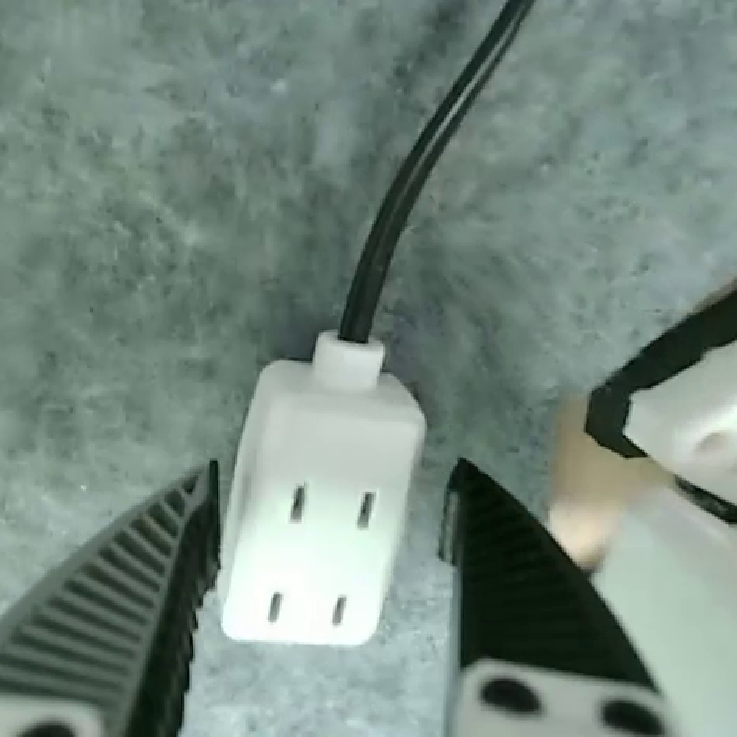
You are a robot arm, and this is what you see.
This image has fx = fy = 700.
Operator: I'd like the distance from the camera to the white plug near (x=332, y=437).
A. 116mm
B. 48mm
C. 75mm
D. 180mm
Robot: A.
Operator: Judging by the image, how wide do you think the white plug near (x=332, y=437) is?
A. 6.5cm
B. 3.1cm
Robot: B.
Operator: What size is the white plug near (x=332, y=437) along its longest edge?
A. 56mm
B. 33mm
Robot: A.
